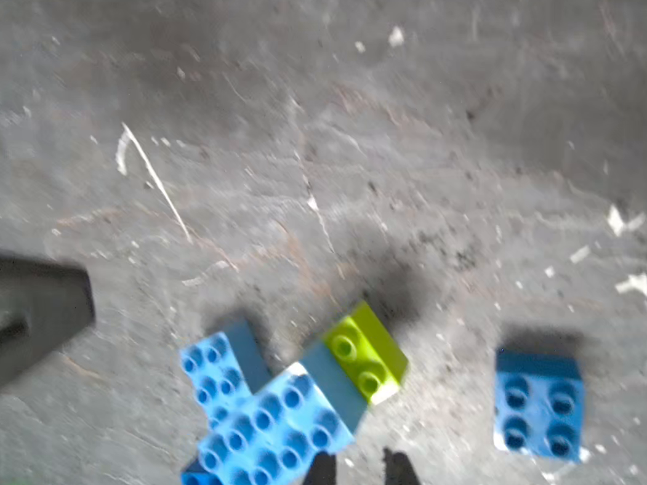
**Question:** Suppose each object is pasted where the other one was. Is the lime-green brick at (372, 360) now to the left or right of the small blue square brick at (224, 365)?
**Answer:** Left.

**Question:** Which way would you flick the lime-green brick at (372, 360), left or right from the camera's view, to shrink its gap to the small blue square brick at (224, 365)?
**Answer:** Left.

